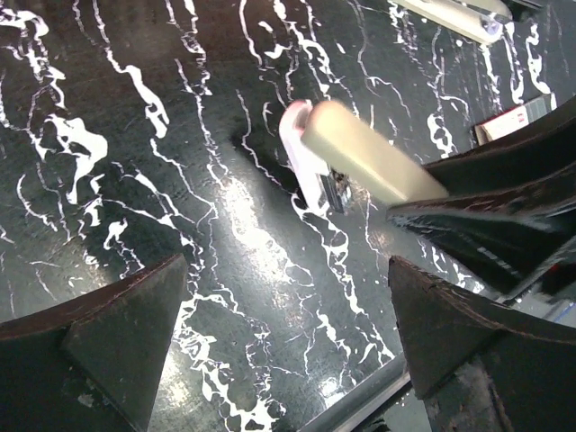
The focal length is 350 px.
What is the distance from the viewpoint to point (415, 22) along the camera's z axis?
1.098ft

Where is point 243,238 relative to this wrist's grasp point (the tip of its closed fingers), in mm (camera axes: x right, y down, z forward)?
(-35, -4, 133)

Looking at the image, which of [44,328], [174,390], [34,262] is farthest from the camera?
[174,390]

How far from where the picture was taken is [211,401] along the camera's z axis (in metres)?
0.280

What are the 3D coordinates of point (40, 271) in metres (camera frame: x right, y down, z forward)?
(-0.165, 0.034, 0.229)

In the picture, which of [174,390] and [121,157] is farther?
[174,390]

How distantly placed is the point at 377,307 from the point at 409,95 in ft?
0.678

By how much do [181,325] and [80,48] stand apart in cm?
20.6

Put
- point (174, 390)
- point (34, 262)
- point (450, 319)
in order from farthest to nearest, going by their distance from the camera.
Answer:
1. point (174, 390)
2. point (34, 262)
3. point (450, 319)

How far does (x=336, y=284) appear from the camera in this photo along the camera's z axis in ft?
1.042

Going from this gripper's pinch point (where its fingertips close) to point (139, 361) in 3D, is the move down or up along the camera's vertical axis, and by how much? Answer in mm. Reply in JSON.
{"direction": "down", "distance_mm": 24}

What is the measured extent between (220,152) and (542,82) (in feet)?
1.298

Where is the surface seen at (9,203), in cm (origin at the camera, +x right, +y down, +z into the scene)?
(-17.8, -1.0, 22.1)

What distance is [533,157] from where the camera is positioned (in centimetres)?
17.6

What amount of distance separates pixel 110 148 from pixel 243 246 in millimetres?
120

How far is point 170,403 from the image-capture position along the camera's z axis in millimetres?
267

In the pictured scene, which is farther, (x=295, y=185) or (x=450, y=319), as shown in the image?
(x=295, y=185)

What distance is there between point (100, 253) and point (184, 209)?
0.065 meters

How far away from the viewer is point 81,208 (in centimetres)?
23.7

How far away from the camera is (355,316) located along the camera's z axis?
1.077ft

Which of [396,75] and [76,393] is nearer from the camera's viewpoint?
[76,393]

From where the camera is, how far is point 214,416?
0.281 meters

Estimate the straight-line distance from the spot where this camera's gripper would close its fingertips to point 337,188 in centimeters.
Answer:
10.8

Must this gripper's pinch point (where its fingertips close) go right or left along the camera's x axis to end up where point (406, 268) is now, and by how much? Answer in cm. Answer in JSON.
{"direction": "right", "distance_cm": 4.5}

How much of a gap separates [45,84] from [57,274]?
12.5cm

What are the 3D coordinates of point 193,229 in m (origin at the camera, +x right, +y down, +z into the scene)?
(-0.072, 0.007, 0.266)

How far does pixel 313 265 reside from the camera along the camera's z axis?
1.010ft
